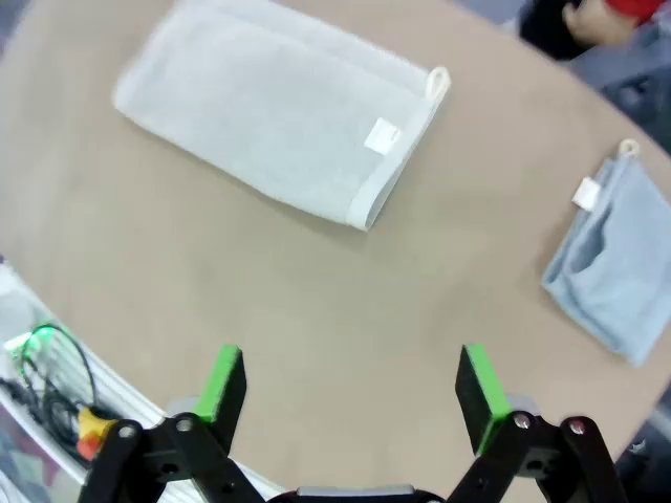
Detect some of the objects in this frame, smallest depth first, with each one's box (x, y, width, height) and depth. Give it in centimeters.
1. blue folded cloth: [542, 153, 129, 213]; 31.2 cm
2. light gray cloth: [114, 0, 336, 229]; 37.0 cm

